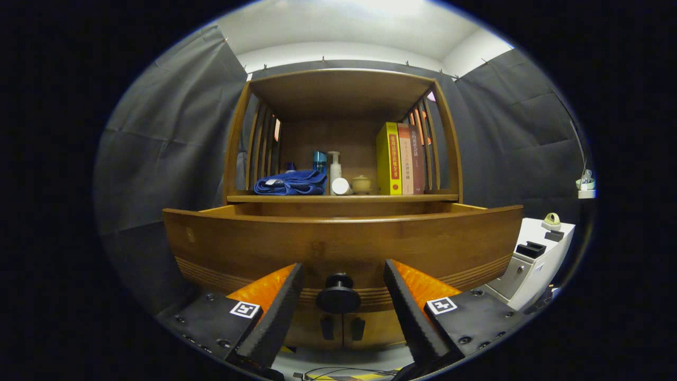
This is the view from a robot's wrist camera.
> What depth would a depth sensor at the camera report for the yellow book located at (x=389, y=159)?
about 0.523 m
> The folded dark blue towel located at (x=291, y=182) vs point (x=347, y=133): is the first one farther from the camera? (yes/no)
no
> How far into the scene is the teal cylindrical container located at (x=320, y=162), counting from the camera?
about 0.631 m
